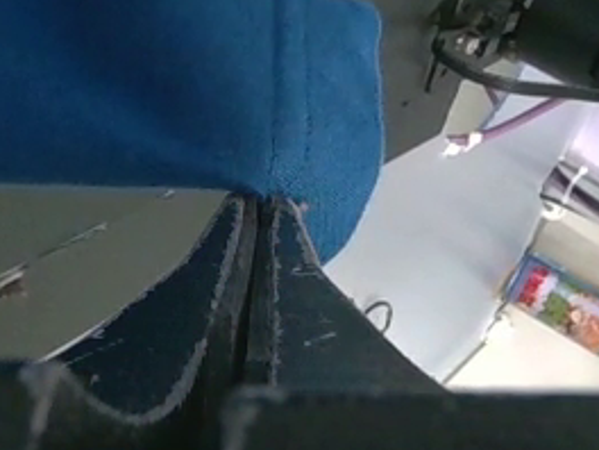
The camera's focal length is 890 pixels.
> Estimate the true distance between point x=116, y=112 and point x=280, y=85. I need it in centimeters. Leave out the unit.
3.2
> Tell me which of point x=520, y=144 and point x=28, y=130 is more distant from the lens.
point x=520, y=144
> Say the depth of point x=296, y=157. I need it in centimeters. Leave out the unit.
15.8
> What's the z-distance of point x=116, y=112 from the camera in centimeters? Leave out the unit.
16.7
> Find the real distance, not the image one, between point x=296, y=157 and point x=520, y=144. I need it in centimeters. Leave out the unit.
59.0
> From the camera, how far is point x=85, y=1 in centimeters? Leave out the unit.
18.0
